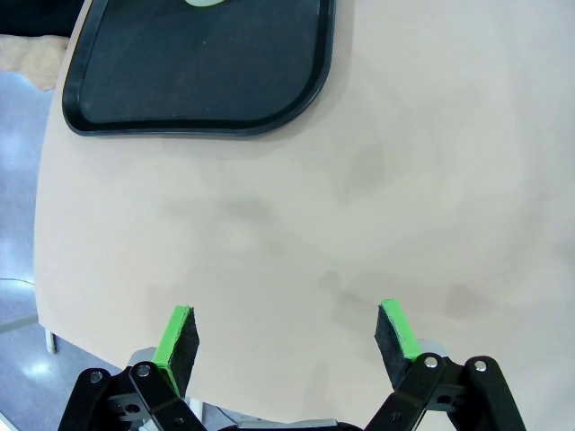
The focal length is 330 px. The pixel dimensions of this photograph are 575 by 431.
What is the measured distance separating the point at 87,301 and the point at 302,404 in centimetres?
22.1

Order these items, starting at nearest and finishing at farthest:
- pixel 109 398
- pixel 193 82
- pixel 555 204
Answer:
pixel 109 398 < pixel 555 204 < pixel 193 82

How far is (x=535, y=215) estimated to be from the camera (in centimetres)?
18.2

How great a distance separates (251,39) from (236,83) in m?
0.039

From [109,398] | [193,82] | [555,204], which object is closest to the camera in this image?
[109,398]

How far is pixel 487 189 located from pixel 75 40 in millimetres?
425

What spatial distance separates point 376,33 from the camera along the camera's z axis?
0.206 meters

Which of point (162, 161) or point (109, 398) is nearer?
point (109, 398)

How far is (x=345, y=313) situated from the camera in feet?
0.704

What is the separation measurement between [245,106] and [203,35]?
0.268 feet

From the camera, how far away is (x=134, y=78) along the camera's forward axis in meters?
0.250

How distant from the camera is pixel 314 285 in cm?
21.9

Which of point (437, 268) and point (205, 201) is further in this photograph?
point (205, 201)

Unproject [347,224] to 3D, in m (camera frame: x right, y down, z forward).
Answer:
(0.040, 0.003, 0.214)

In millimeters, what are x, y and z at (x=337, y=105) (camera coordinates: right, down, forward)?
(35, -80, 214)

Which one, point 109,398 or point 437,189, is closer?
point 109,398

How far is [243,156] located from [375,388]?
195mm

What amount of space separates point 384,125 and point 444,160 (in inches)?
1.86

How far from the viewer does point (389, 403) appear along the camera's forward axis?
72mm

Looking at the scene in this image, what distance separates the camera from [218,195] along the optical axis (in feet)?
0.770

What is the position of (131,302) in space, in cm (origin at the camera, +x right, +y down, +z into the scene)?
(-13.6, 7.1, 25.6)

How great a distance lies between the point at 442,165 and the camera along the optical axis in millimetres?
198

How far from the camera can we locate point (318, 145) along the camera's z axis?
217mm
